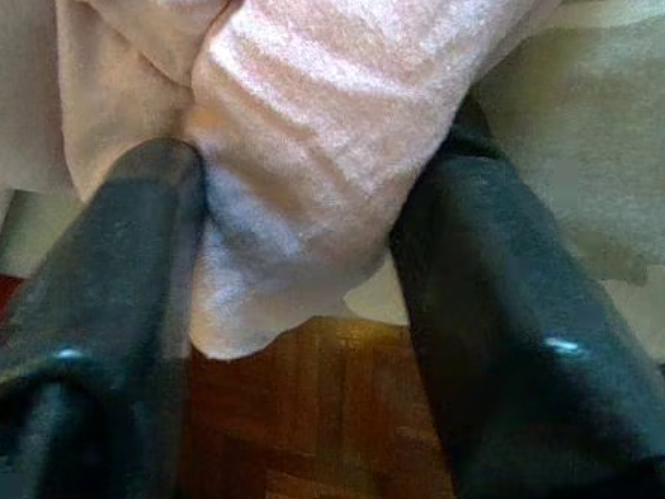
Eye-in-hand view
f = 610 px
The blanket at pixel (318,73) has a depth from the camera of 7.2 centimetres.
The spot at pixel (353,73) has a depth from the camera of 7.1 centimetres.
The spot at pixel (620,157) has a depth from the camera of 9.1 centimetres.
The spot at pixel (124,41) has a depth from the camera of 8.8 centimetres.
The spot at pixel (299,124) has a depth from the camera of 7.5 centimetres.
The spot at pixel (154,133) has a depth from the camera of 9.2 centimetres.
